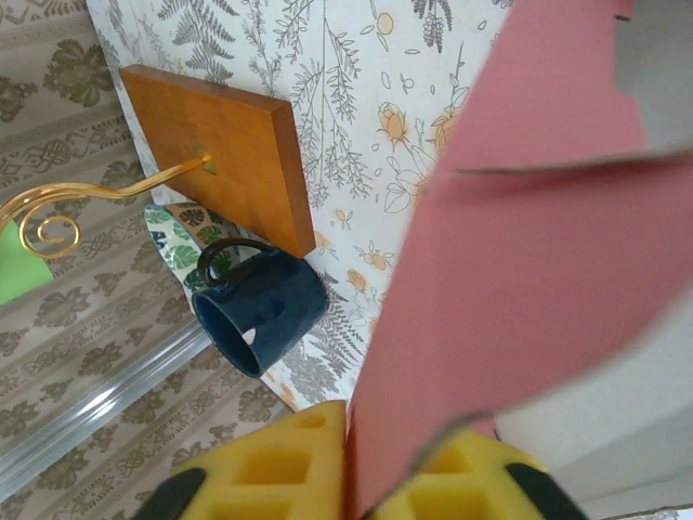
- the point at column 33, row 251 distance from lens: 28.5 centimeters.
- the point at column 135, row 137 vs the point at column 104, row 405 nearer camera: The point at column 135, row 137.
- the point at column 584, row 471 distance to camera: 25.2 centimeters.
